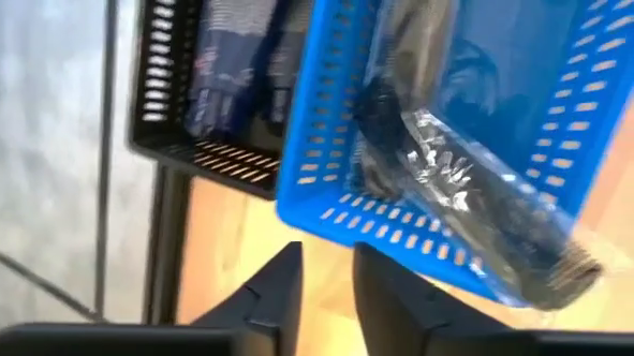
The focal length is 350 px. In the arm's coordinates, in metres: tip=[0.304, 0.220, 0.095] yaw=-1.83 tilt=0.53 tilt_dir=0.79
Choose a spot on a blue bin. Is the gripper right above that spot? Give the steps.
Blue bin: at (551, 46)
Going straight down, the gripper lands at: (376, 224)
Offset right in the image ≈ 0.071 m
Offset up in the image ≈ 0.081 m
Image right, in the arm's axes = (cos(yaw), sin(yaw)) = (cos(-1.83), sin(-1.83)) = (-0.256, -0.967)
Image up, in the arm's axes = (-sin(yaw), cos(yaw)) = (0.967, -0.256)
Move = offset right · image right + offset up · image up = 0.071 · (-0.256, -0.967) + 0.081 · (0.967, -0.256) = (0.060, -0.089) m
Goal = tip + move = (0.304, 0.220) + (0.060, -0.089) = (0.364, 0.131) m
Distance to move = √(0.060² + (-0.089)²) = 0.107 m
Lined up (within 0.02 m)? 0.107 ≥ 0.02, so no
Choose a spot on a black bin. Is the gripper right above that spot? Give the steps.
Black bin: at (239, 161)
Going straight down, the gripper lands at: (376, 224)
Offset right in the image ≈ -0.083 m
Offset up in the image ≈ 0.031 m
Image right, in the arm's axes = (cos(yaw), sin(yaw)) = (cos(-1.83), sin(-1.83)) = (-0.256, -0.967)
Image up, in the arm's axes = (-sin(yaw), cos(yaw)) = (0.967, -0.256)
Move = offset right · image right + offset up · image up = -0.083 · (-0.256, -0.967) + 0.031 · (0.967, -0.256) = (0.051, 0.072) m
Goal = tip + move = (0.304, 0.220) + (0.051, 0.072) = (0.355, 0.292) m
Distance to move = √(0.051² + 0.072²) = 0.088 m
Lined up (within 0.02 m)? 0.088 ≥ 0.02, so no
